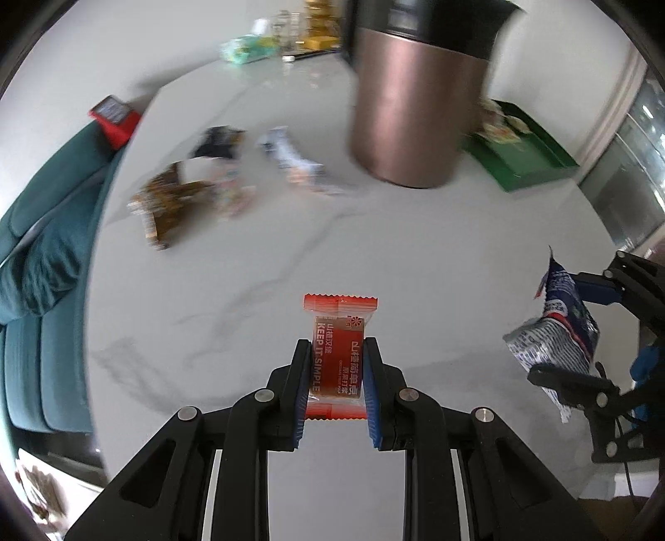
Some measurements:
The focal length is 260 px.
1. Compute the depth of the small red plastic-wrapped sweet @ (339,358) in camera coordinates. A rough figure will do.
110 mm
2. how far away is the copper-coloured canister @ (416,112) from the camera in this shot
A rough figure will do.
187 mm
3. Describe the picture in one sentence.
A black gripper reaches a red wrapped snack on a white marbled table, with other wrapped items, a copper-coloured container and a green tray around it, and a second gripper at the right holding a packet.
4. Estimate the real-world distance between the loose snacks @ (200,183) and the copper-coloured canister @ (416,112). A rough figure will do.
225 mm
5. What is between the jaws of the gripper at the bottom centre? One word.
Snack
6. Depth reading at the white marbled desk @ (249,271)? A rough figure will do.
218 mm
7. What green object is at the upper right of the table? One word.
Tray
